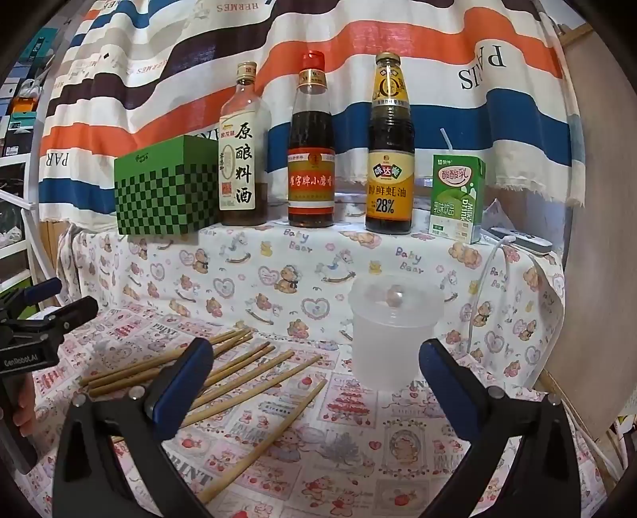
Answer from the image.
How far does the camera sit from the point at (x=216, y=310)?
Options: 34.2 cm | 6.1 cm | 10.8 cm | 19.2 cm
Answer: 34.2 cm
distance from camera to the point at (x=307, y=167)?
Options: 17.9 cm | 11.3 cm | 28.1 cm
Answer: 28.1 cm
I'd like to know which is nearer the camera: the point at (x=309, y=355) or the point at (x=401, y=142).
Options: the point at (x=309, y=355) | the point at (x=401, y=142)
Answer: the point at (x=401, y=142)
Straight-line distance, the point at (x=323, y=264) to the point at (x=174, y=142)?
Options: 11.6 cm | 25.2 cm
Answer: 25.2 cm
